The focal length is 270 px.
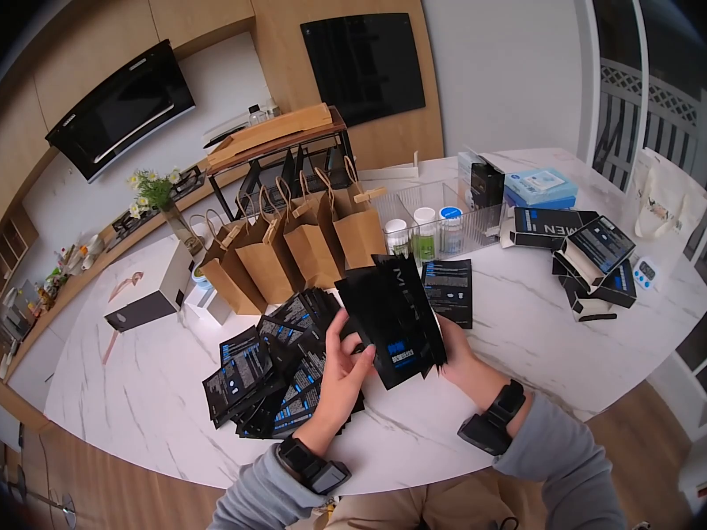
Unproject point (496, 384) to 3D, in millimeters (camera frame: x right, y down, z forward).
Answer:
(185, 154, 291)

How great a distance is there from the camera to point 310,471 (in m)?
0.265

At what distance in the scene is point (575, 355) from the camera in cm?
31.8

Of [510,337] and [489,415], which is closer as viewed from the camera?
[489,415]

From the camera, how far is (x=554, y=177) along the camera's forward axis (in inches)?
21.65

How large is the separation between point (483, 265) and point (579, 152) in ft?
3.461

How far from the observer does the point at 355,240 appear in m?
0.472

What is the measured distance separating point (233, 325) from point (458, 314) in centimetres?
44.3

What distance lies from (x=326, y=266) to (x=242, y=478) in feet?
1.303

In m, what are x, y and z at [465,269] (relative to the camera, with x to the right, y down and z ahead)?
(0.219, 0.009, 0.502)

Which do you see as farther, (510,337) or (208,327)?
(208,327)

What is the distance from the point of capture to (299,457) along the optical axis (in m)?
0.267

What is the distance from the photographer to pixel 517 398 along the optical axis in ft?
0.861

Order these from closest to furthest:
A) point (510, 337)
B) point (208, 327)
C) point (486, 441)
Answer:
point (486, 441)
point (510, 337)
point (208, 327)

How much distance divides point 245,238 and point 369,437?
39.2 centimetres

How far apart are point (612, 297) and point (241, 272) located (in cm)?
69.6

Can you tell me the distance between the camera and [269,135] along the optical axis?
0.511 metres

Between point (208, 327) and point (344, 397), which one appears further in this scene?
point (208, 327)

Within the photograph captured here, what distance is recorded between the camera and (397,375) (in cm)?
30.8

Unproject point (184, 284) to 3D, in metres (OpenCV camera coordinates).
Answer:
(-0.485, 0.051, 0.669)

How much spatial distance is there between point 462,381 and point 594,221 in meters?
0.433

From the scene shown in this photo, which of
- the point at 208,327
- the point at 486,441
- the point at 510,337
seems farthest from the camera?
the point at 208,327

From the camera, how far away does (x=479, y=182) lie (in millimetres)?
465
